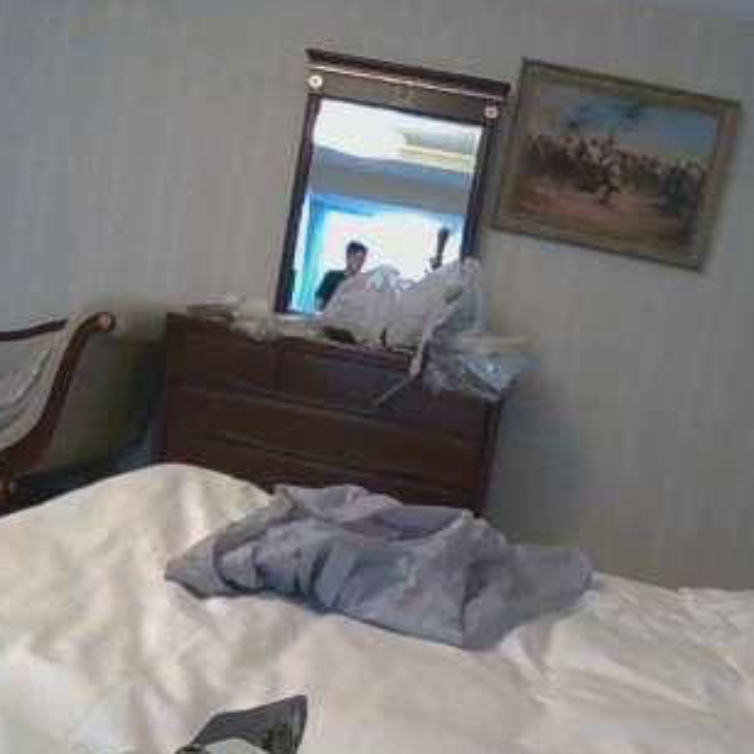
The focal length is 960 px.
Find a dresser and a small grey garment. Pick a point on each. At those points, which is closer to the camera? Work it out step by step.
Dresser: at (286, 408), depth ≈ 322.2 cm
Small grey garment: at (428, 573), depth ≈ 123.9 cm
Comparison: 123.9 < 322.2
Closer to the camera: small grey garment
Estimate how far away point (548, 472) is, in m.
3.712
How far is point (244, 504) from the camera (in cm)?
165.9
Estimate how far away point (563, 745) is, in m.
0.908
